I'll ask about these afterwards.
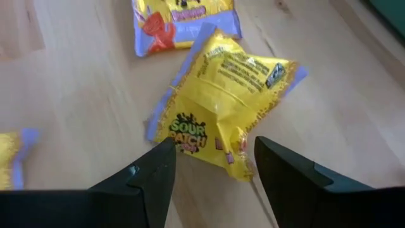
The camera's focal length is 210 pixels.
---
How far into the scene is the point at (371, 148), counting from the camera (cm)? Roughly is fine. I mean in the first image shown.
I'd say 12 centimetres.
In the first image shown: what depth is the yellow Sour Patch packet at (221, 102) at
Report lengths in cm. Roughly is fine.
Roughly 10 centimetres.
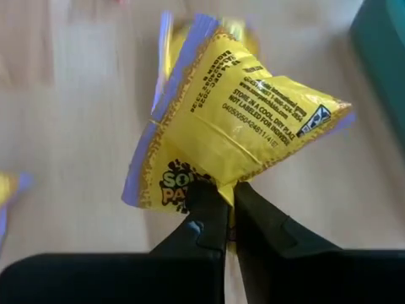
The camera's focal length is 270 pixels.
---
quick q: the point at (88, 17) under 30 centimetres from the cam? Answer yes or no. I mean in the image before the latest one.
Yes.
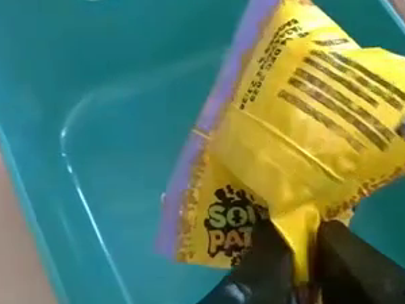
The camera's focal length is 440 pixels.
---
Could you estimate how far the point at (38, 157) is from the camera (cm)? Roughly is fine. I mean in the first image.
The camera is 12 centimetres from the point at (38, 157).
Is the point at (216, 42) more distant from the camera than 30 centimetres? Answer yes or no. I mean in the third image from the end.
No.
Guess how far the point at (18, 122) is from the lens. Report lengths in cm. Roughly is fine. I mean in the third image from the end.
Approximately 13 centimetres.
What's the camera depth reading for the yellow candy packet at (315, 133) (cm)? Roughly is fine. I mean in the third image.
I'd estimate 9 centimetres.
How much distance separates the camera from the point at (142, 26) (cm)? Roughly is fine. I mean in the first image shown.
Estimated at 14 centimetres.
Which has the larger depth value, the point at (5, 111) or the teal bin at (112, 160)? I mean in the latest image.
That would be the teal bin at (112, 160).
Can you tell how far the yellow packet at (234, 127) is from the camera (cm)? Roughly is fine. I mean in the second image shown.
I'd estimate 9 centimetres.
